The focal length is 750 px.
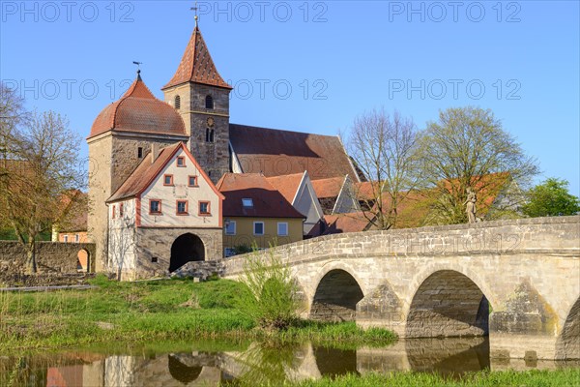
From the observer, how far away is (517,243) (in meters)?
19.8

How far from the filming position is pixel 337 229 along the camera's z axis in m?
51.8

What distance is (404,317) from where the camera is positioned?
23984 mm

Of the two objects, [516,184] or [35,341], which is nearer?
[35,341]

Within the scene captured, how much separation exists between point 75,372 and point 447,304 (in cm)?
1209

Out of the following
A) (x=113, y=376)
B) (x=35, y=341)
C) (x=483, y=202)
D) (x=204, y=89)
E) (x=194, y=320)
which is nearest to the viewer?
(x=113, y=376)

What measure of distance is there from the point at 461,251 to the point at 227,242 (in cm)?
2599

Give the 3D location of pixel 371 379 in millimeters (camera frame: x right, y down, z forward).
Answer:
(1757, 4004, 16234)

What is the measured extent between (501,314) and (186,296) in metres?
16.1

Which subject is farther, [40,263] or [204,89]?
[204,89]

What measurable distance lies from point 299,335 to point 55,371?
8.67 metres

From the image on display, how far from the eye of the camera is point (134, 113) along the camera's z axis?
4659cm

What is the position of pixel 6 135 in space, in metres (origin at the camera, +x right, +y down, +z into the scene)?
(-9.74, -1.97, 25.89)

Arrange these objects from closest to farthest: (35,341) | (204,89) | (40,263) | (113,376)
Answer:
(113,376), (35,341), (40,263), (204,89)

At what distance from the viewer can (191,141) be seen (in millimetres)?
53062

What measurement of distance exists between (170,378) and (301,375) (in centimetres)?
311

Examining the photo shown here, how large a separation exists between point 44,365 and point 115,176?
90.4ft

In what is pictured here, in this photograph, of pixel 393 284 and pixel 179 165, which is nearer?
pixel 393 284

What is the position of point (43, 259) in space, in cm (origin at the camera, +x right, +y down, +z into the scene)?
(-1458, 392, 4472)

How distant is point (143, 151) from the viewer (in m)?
46.3

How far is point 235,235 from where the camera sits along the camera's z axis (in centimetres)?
4625

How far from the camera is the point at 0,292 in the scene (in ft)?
84.0

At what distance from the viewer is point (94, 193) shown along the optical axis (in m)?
47.9
